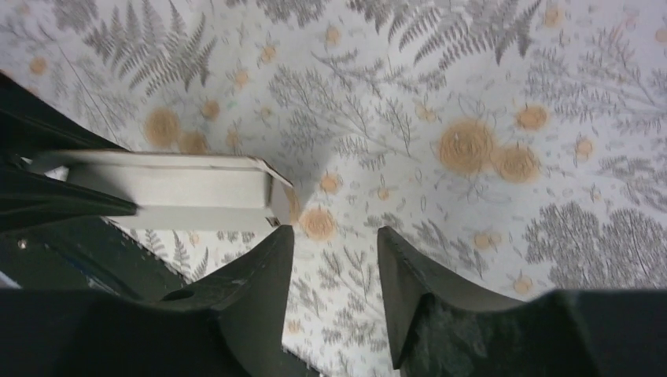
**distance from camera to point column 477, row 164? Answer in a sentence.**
Relative to the camera, point column 477, row 164 sits at a depth of 28.0 centimeters.

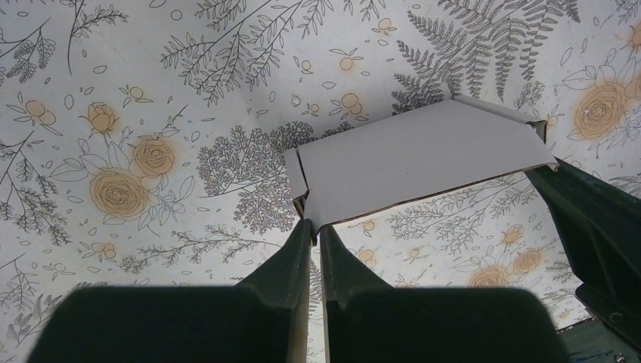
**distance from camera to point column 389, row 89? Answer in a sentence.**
Relative to the camera, point column 389, row 89 sits at a depth of 22.4 centimeters.

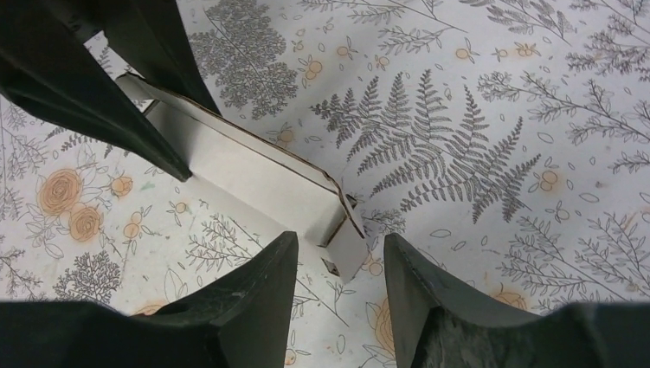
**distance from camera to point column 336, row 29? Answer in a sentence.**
Relative to the camera, point column 336, row 29 sits at a depth of 29.9 centimeters.

